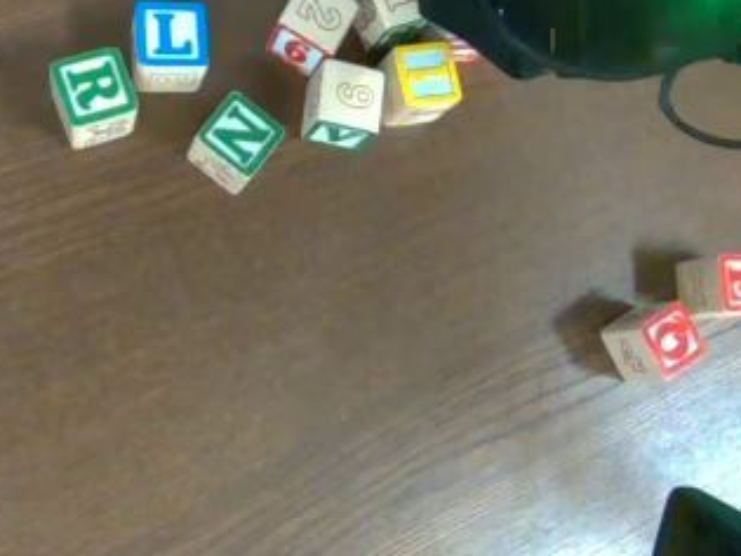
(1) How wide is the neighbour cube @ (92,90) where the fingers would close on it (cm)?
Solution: 3.3
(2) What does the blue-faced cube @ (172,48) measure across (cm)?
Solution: 3.2
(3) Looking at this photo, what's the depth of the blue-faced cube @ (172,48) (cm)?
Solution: 33.2
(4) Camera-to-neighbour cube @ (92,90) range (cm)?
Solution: 32.0
